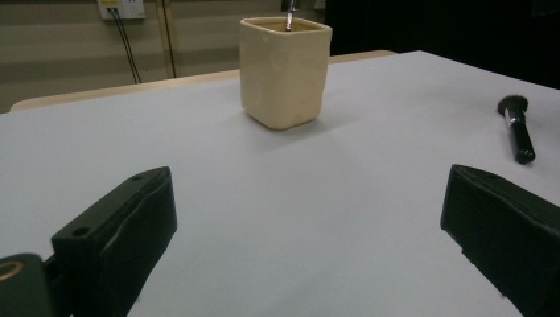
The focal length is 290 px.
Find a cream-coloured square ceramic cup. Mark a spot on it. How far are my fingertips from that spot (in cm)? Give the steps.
Where the fingertips would meet: pixel (304, 177), depth ≈ 11.4 cm
Cream-coloured square ceramic cup: pixel (284, 56), depth ≈ 27.8 cm
Forward = object depth − fingertip depth = 27.8 − 11.4 = 16.4 cm
Right of the fingertips ≈ -0.6 cm
Down from the fingertips ≈ -10.7 cm
Total distance = √(forward² + right² + down²) = √(16.4² + (-0.6)² + (-10.7)²) = 19.6 cm
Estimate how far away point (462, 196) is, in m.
0.084
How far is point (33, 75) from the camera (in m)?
1.121
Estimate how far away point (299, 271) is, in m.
0.186
